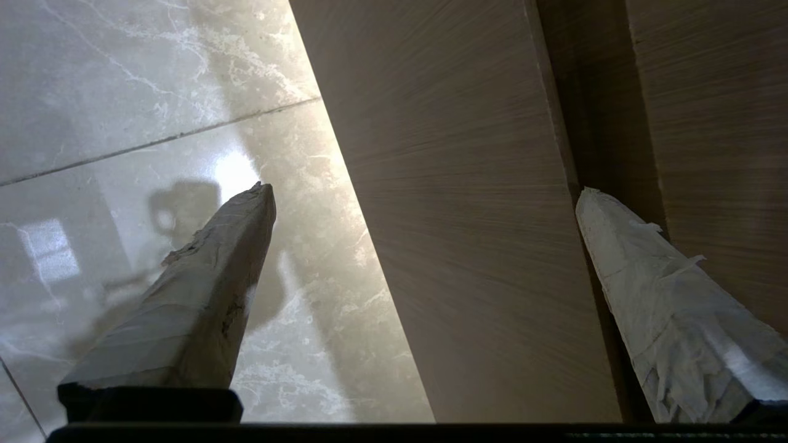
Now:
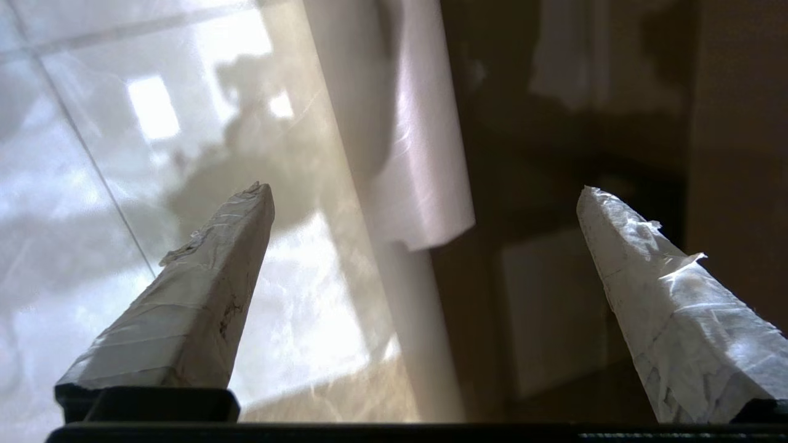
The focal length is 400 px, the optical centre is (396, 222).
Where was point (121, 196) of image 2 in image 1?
[11, 353]
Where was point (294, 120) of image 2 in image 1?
hidden
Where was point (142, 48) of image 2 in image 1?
[43, 193]
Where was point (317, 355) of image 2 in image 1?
out of view
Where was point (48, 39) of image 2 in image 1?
out of view
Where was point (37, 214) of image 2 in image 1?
out of view
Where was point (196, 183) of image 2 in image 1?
[102, 324]
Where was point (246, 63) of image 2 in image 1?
[158, 197]
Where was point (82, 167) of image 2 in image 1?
out of view
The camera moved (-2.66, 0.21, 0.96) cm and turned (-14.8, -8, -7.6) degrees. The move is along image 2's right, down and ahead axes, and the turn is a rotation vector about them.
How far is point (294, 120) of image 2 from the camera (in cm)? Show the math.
In image 1: hidden, so can't triangulate
Depth ≈ 54.4 cm
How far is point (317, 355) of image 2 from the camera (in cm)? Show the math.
In image 1: out of view, so can't triangulate
Depth ≈ 67.5 cm
